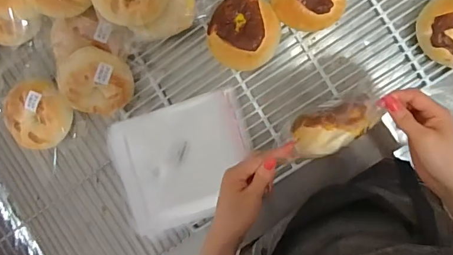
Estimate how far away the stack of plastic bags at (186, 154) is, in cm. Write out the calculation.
Opposite edges: (122, 185), (250, 142)
Real span ≈ 21.6 cm
Span in pixels = √((250 - 122)² + (185 - 142)²) = 135 px
Focal length ≈ 410 px
Distance from the camera = focal length · real span / span in pixels = 410 · 21.6 / 135 = 65.6 cm
